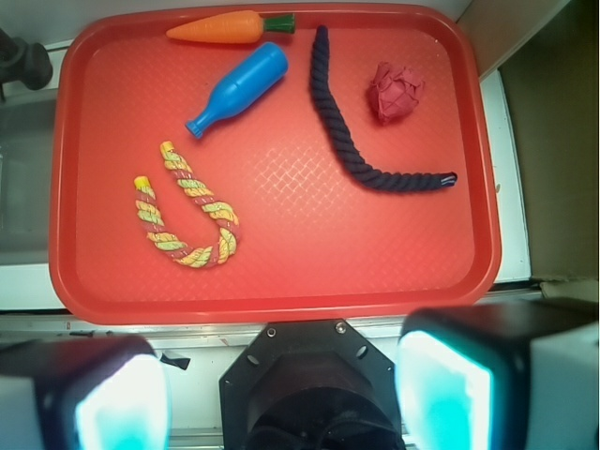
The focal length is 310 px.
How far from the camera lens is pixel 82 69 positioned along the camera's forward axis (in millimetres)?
298

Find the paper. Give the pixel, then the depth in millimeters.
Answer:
[394,92], 284 millimeters

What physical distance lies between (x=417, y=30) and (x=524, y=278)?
0.923 feet

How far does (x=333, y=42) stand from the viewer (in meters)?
0.31

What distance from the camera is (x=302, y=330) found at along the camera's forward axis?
26.9cm

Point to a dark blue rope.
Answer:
(342, 142)

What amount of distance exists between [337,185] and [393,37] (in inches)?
6.77

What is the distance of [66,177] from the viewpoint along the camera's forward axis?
11.04 inches

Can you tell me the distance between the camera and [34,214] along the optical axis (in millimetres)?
298

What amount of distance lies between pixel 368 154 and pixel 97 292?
0.29 metres

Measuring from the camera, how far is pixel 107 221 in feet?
0.94

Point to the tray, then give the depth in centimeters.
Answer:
[282,282], 28.5 centimeters

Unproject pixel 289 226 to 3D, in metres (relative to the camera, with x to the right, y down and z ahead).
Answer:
(0.004, -0.003, 0.290)

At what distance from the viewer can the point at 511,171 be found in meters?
0.31

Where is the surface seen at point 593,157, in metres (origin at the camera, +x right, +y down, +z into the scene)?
(0.252, -0.059, 0.224)

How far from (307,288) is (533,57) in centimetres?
31.2

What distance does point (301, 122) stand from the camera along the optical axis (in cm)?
29.9
